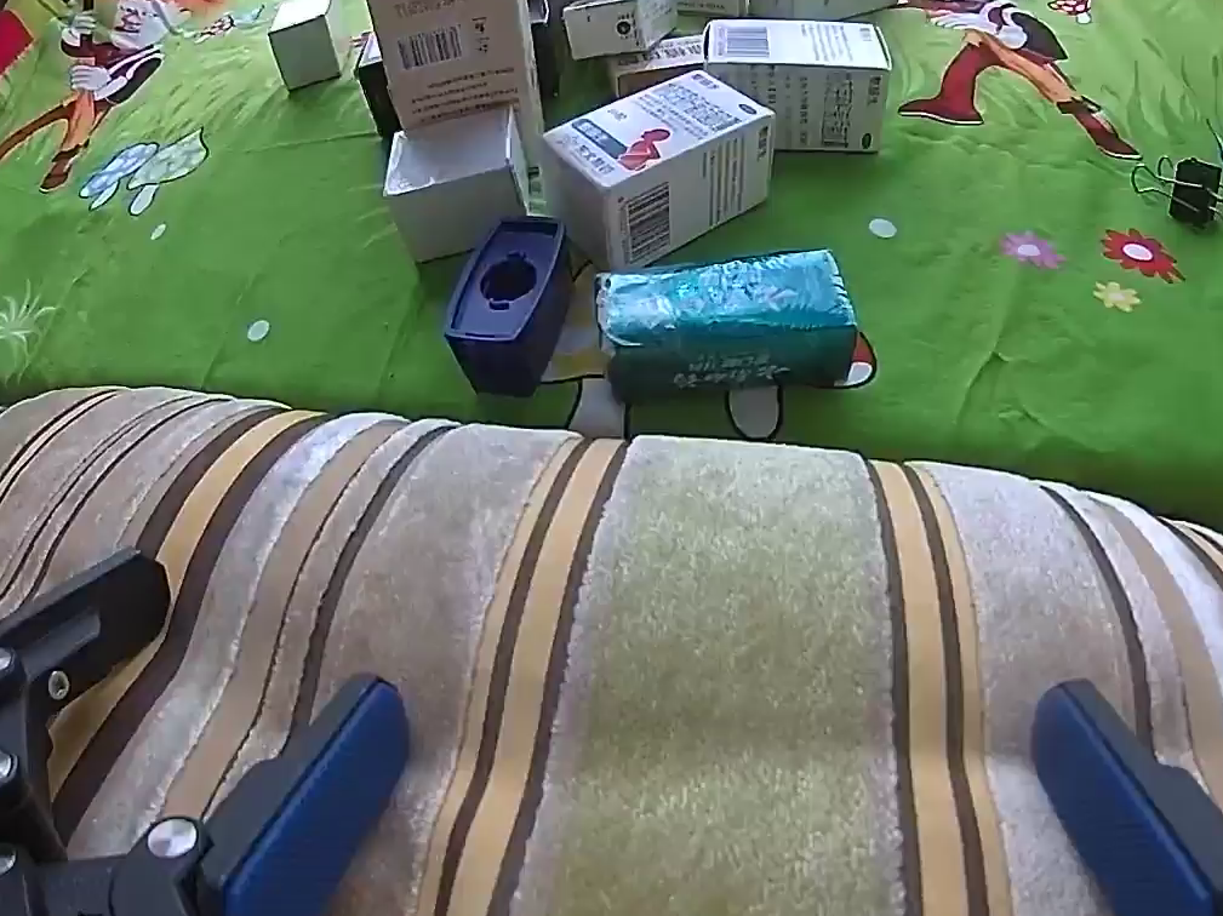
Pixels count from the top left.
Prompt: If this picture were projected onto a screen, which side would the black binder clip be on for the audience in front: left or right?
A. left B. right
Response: B

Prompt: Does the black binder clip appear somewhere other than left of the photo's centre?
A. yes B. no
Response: A

